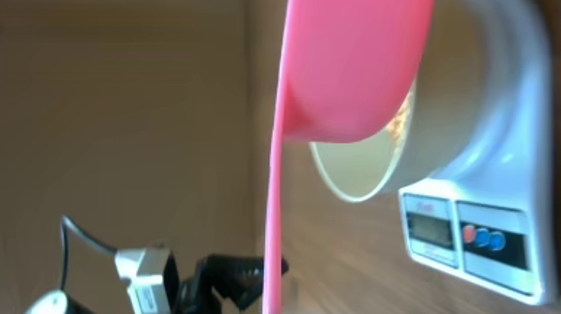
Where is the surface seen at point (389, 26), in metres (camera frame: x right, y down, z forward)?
(0.026, -0.031, 0.114)

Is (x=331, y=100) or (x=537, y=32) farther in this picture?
(x=537, y=32)

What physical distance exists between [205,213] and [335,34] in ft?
3.309

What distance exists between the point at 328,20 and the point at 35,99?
1046mm

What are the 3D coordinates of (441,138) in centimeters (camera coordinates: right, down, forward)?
(9.3, -1.1, 27.3)

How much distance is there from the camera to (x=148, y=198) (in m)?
1.063

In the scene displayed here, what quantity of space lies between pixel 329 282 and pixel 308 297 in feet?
0.368

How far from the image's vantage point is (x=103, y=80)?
1.030 meters

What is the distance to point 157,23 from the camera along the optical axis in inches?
41.17

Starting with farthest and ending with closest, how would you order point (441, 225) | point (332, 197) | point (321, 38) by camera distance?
1. point (332, 197)
2. point (441, 225)
3. point (321, 38)

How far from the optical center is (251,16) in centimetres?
103.2

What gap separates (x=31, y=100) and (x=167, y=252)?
0.787m

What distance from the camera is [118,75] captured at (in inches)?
40.78

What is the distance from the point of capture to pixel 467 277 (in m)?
0.344

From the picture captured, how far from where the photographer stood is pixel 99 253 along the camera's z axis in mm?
1033

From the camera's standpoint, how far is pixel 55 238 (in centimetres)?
102.9

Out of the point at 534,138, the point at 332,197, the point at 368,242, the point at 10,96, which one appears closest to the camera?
the point at 534,138

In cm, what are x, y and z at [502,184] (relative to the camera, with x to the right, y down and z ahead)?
(14.0, 1.7, 29.4)

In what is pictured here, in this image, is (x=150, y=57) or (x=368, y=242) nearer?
(x=368, y=242)

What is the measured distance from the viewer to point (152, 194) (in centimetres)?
106.3

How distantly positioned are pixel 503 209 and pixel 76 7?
98.3 cm

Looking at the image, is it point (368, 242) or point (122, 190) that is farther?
point (122, 190)

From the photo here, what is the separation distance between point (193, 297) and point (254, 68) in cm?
69.3
